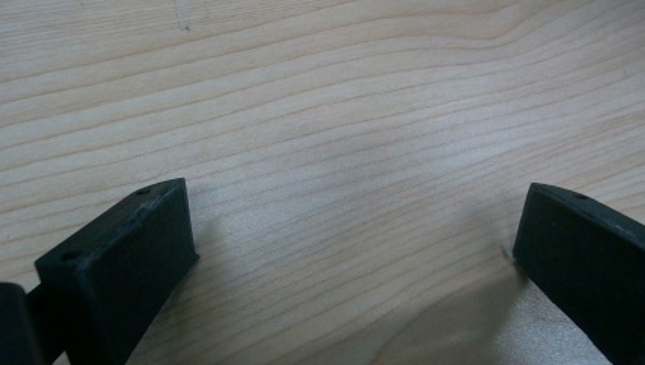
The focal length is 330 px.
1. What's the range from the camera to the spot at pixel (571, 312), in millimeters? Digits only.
72
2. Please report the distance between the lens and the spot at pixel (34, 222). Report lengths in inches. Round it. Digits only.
4
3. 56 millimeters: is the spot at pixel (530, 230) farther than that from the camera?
Yes.
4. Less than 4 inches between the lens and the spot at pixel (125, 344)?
Yes.
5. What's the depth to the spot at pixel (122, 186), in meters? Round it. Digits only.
0.11
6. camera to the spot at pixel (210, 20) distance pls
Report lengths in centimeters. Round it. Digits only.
14
